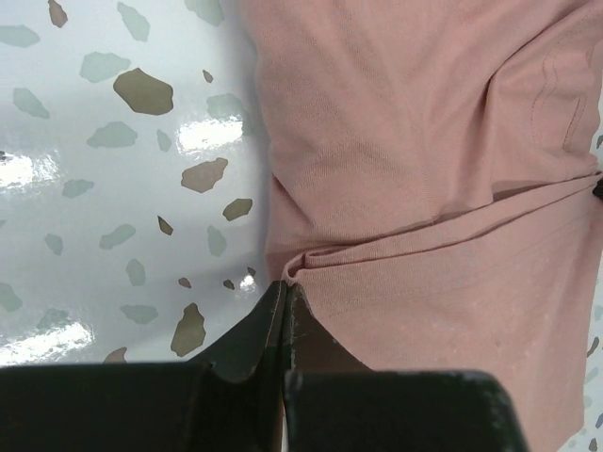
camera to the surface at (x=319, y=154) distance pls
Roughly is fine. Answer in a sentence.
The surface at (x=319, y=154) lies at roughly 156 millimeters from the camera.
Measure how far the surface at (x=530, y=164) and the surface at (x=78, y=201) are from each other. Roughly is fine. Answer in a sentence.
Measured point to point, the surface at (x=530, y=164) and the surface at (x=78, y=201) are 240 millimeters apart.
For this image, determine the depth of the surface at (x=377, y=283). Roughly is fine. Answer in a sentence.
The camera is separated from the surface at (x=377, y=283) by 182 millimeters.
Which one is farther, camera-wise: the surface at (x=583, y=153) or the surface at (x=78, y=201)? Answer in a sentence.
When the surface at (x=583, y=153) and the surface at (x=78, y=201) are compared by camera distance, the farther is the surface at (x=583, y=153).
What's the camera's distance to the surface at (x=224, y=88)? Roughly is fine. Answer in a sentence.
Along the camera's viewing axis, the surface at (x=224, y=88) is 152 millimeters out.
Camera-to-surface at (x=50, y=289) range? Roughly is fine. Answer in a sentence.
From the lens, the surface at (x=50, y=289) is about 140 millimeters away.
